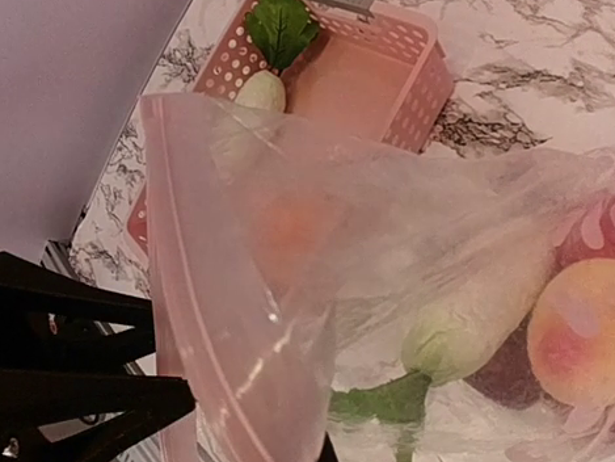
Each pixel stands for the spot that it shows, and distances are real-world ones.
| range the point at (x=352, y=11) to the point at (x=74, y=29) | 43 cm |
| the point at (x=610, y=11) depth | 29 cm |
| measured depth of the point at (x=474, y=440) | 30 cm |
